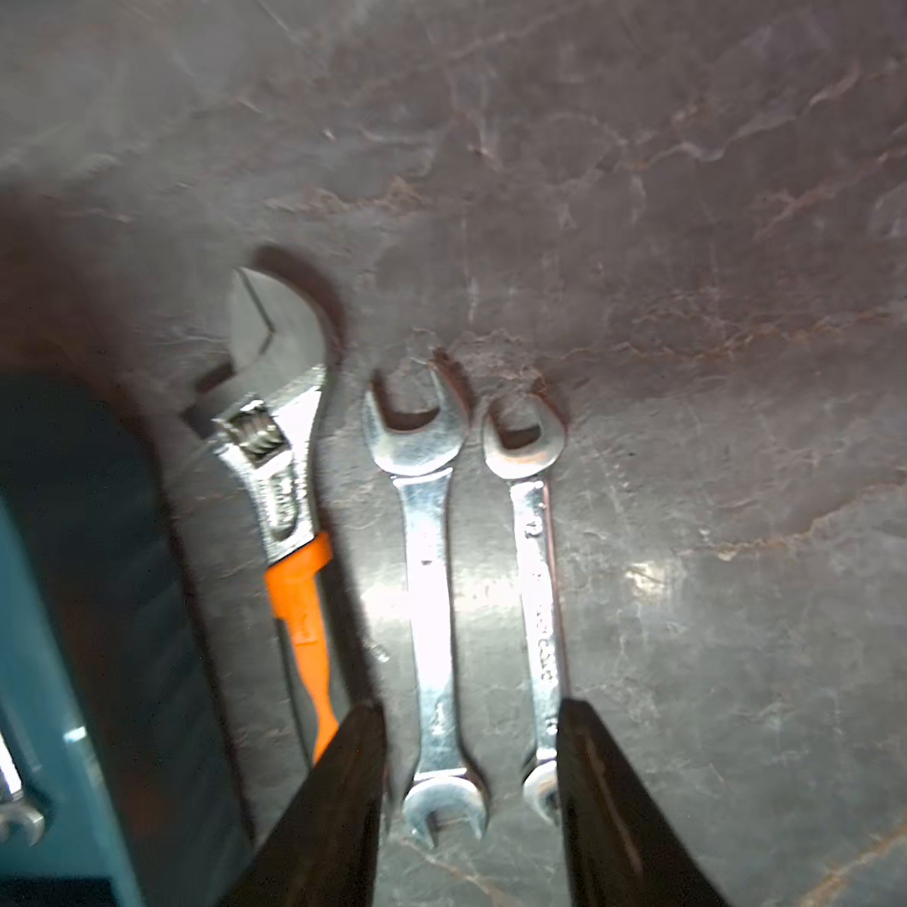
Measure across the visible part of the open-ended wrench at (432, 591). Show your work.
True span ≈ 14.9 cm
Endpoints: (416, 428), (456, 821)
Span in the image = √((456 − 416)² + (821 − 428)²) = 395 px
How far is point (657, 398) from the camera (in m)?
0.161
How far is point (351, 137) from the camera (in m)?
0.155
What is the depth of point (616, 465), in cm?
16.7
